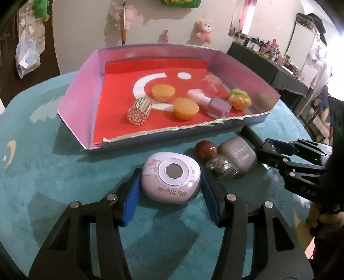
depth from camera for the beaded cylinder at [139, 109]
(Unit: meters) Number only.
0.149

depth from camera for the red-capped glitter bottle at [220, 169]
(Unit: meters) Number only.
0.119

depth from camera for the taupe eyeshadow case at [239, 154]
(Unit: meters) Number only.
0.141

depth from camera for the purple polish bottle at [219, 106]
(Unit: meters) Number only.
0.191

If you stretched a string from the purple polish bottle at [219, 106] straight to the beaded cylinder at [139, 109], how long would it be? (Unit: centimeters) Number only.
12.0

